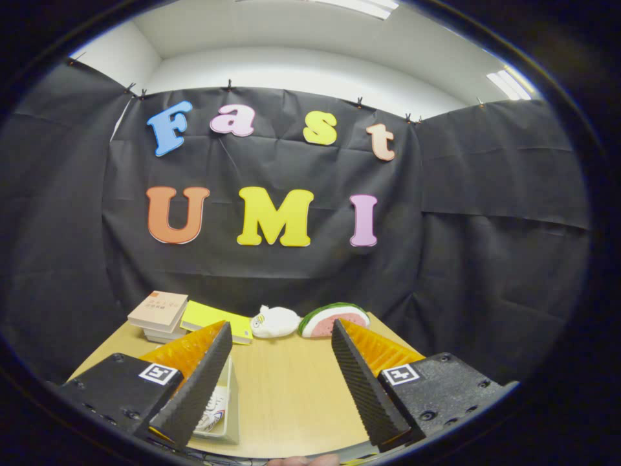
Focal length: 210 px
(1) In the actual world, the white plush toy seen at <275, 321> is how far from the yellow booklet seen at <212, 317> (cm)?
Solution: About 22.8 cm.
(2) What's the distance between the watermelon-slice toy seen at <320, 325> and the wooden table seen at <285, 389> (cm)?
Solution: About 33.2 cm.
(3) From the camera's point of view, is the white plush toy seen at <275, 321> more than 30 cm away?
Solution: Yes.
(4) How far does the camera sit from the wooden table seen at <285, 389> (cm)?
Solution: About 40.1 cm.
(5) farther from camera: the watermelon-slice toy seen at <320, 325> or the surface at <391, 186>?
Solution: The surface at <391, 186>.
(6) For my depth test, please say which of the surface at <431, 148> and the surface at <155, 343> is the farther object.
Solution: The surface at <431, 148>.
